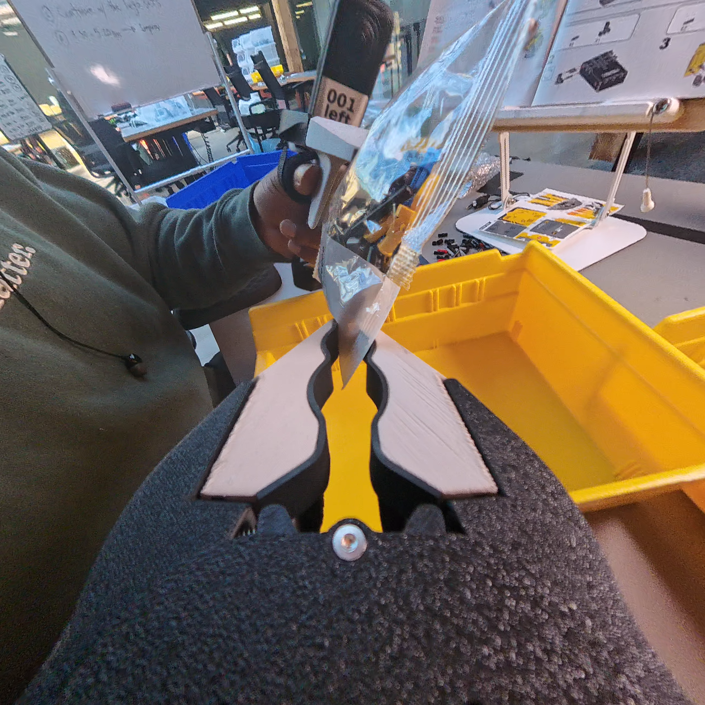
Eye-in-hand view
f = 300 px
Q: What distance separates the point at (360,88) from the camera? (in cm) Tell me briefly.
A: 23.5 cm or so.
Q: Of the point at (652,630) and the point at (561,163), which has the smaller depth? Tell me briefly.
A: The point at (652,630), I think.
Q: I'd like the distance from the camera to the point at (305,267). (in cm) Tell me briefly.
A: 26.7 cm, roughly.
Q: When you look at this picture and think about how far things are from the camera, which would you say is nearer, the point at (107,472) or the point at (578,364)? Answer in a sentence.
A: The closer one is the point at (107,472).
Q: How much is the distance from the point at (360,88) to the point at (578,364)? (in cm) Tell me briefly.
A: Just about 28.3 cm.
Q: What is the distance between the camera and the point at (1,337)? (in cm) Answer in a sentence.
A: It's roughly 16.4 cm from the lens.
Q: So how far is the point at (107,472) from the point at (1,337)? (in cm) Tell me briefly.
A: Straight line: 9.5 cm.
Q: Estimate the distance that separates the point at (561,163) and the point at (305,267). (in cm) Answer in a sentence.
A: I'd say 287.1 cm.
